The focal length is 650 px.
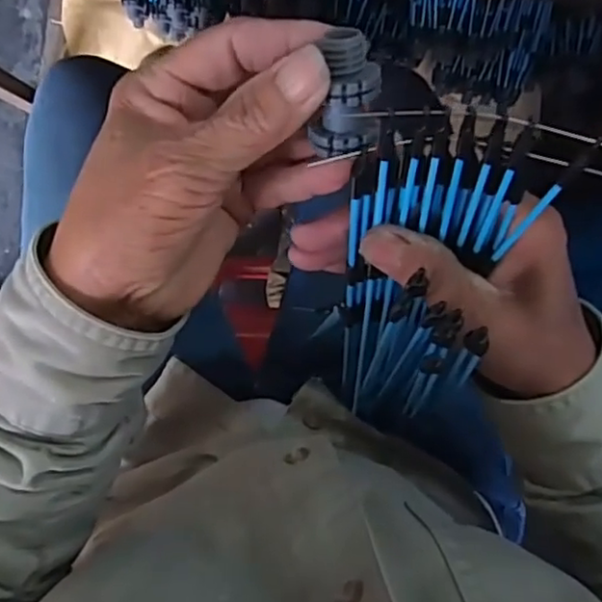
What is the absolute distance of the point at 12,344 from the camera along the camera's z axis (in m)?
0.227

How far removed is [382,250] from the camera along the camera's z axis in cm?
24.0

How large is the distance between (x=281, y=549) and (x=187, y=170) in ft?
0.524

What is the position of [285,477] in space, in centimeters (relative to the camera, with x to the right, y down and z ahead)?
(-0.7, 8.0, 30.1)

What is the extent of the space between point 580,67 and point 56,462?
0.734 meters

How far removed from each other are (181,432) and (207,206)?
0.763ft

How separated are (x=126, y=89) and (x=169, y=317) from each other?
0.082 meters

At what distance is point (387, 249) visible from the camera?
23.9 cm

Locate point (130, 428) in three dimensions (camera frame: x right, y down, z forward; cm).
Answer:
(-7.3, 5.3, 28.0)

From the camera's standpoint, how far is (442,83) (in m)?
0.796

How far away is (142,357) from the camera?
9.17 inches

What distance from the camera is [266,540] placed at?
0.279 metres

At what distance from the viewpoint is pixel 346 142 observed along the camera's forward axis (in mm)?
211

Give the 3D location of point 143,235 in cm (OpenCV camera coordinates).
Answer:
(-5.1, -2.2, 20.8)

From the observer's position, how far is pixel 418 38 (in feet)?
2.279

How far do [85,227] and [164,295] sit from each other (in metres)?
0.037

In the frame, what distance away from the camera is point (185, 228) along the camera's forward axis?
0.213 metres
